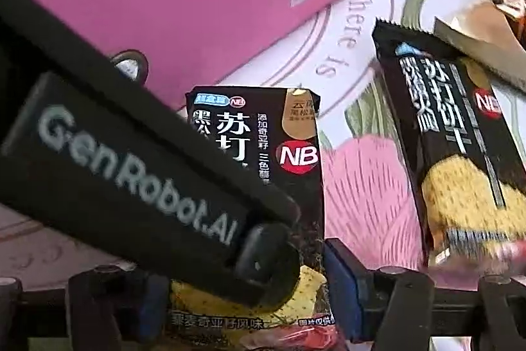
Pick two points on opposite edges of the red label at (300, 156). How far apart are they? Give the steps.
Actual span ≈ 1.6 cm
Edge pixels: (276, 152), (318, 160)
Span in pixels = √((318 - 276)² + (160 - 152)²) = 43 px
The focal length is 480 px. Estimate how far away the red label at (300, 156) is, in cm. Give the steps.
Distance = focal length · actual span / span in pixels = 480 · 1.6 / 43 = 17.9 cm
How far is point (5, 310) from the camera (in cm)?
7.6
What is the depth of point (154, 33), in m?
0.180
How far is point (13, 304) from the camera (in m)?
0.080
